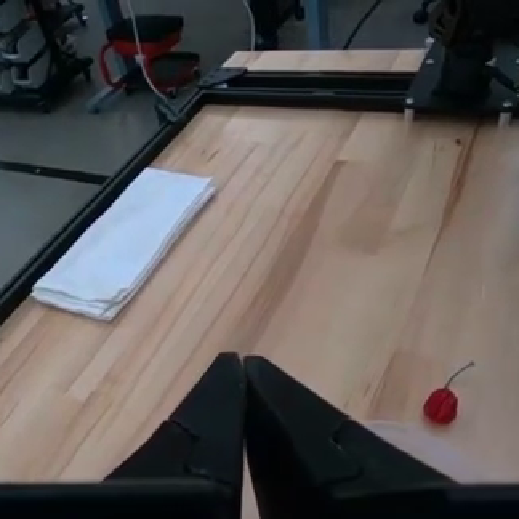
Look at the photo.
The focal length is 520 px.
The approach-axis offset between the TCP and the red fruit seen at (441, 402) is 23 centimetres.
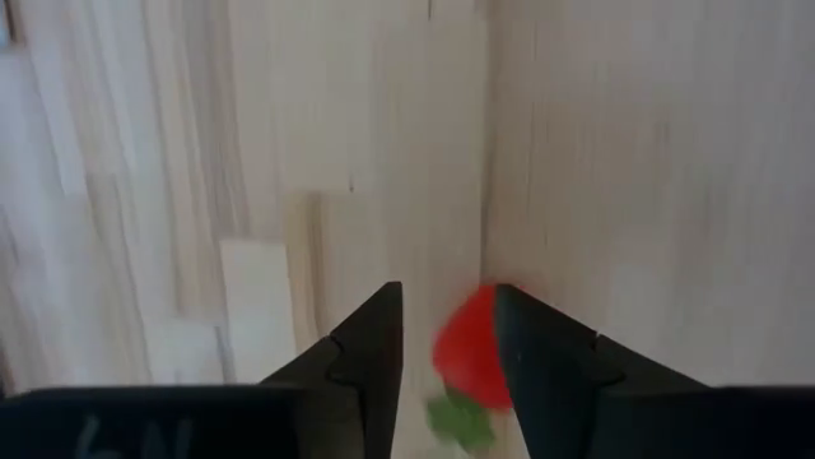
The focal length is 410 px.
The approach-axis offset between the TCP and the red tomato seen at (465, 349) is 4 centimetres.
